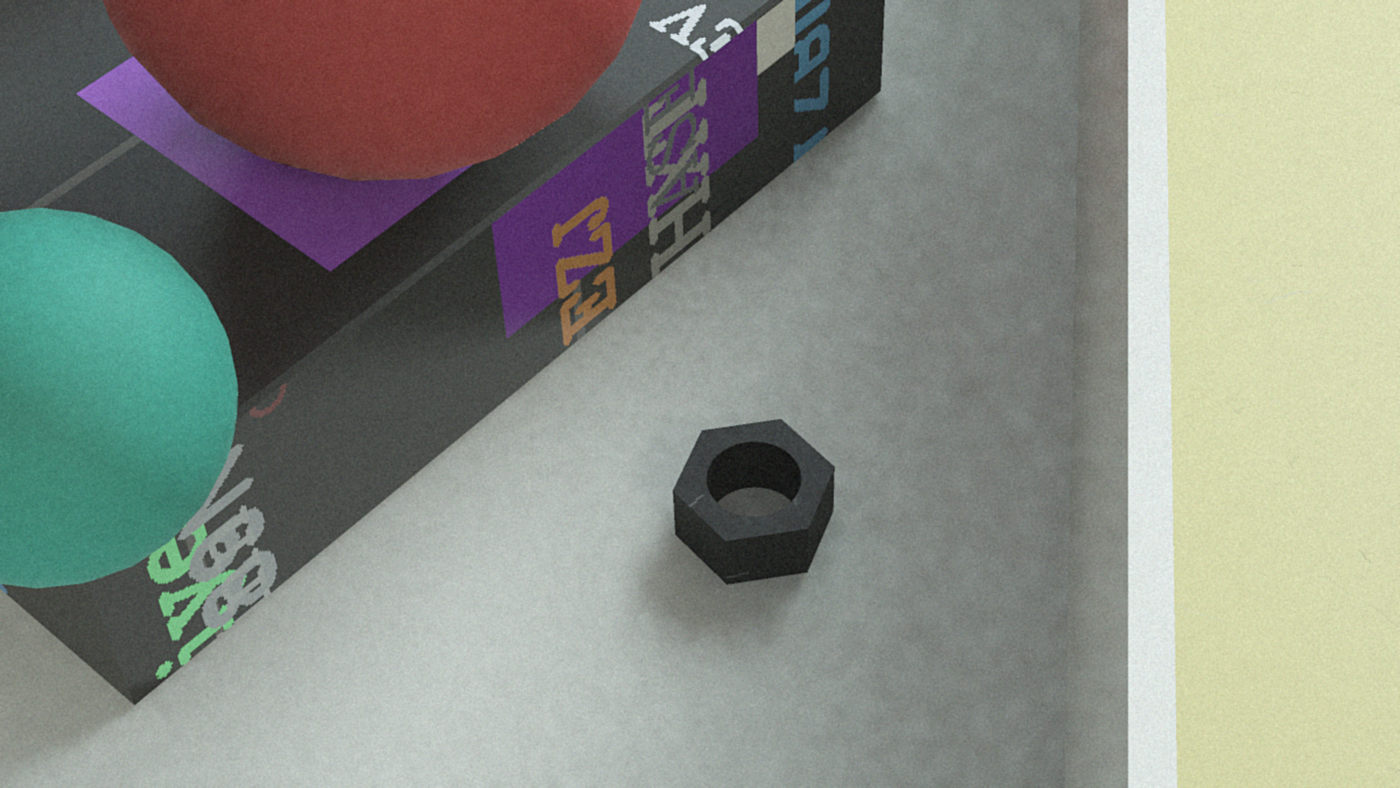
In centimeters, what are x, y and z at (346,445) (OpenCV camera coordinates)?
(-4.7, 0.7, 31.5)

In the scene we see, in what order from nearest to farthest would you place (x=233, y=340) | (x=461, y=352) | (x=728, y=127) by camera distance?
(x=233, y=340)
(x=461, y=352)
(x=728, y=127)

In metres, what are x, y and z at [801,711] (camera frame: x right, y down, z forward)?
(0.013, 0.041, 0.306)

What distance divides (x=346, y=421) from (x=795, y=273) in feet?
0.257

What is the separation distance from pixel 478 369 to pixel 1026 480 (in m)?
0.078

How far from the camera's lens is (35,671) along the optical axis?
0.313 m

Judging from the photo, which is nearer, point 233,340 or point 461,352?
point 233,340

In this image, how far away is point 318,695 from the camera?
309 millimetres

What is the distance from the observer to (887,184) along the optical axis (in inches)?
14.48

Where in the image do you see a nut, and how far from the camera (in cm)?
(754, 467), 32.6 cm

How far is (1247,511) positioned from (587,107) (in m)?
0.108

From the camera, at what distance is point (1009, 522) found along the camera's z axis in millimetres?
324

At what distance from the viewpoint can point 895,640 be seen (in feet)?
1.025

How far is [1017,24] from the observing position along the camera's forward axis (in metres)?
0.391

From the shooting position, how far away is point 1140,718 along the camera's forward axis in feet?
0.720

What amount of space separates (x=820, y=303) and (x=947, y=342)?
0.020 m

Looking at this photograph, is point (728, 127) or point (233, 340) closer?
point (233, 340)

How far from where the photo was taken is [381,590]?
320 mm
